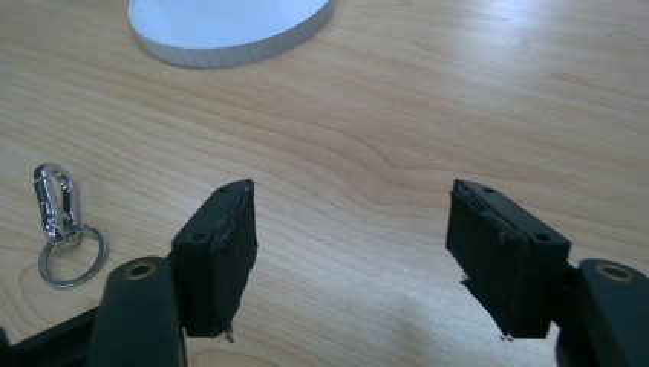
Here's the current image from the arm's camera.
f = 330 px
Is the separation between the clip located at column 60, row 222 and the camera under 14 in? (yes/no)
Yes.
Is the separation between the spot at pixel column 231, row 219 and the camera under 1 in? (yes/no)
No.
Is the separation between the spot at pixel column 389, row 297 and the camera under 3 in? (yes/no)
No.
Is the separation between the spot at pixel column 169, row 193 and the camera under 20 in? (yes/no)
Yes.
